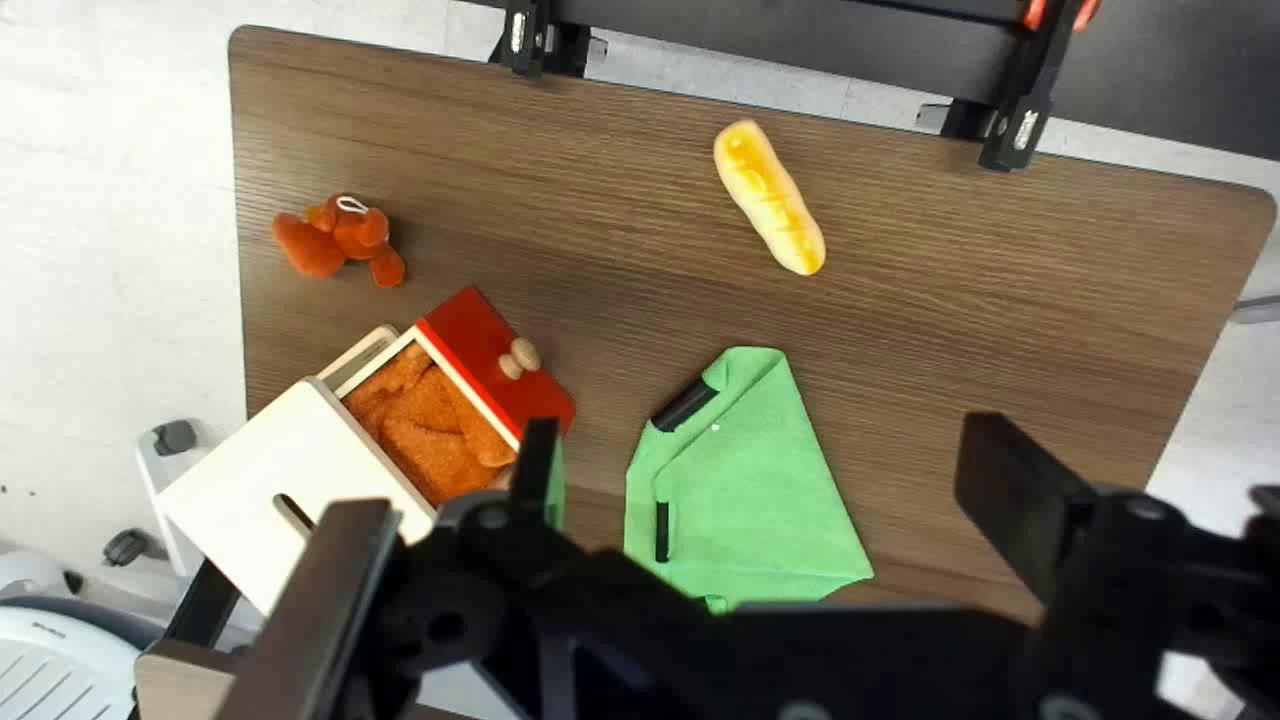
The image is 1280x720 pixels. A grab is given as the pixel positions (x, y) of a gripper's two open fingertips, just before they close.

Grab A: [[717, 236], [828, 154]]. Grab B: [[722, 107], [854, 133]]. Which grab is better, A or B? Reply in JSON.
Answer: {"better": "A", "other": "slips"}

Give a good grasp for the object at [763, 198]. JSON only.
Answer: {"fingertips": [[732, 222], [810, 171]]}

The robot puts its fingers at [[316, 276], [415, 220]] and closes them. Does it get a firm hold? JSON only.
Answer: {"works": true}

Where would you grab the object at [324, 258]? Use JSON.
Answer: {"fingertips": [[342, 285], [356, 179]]}

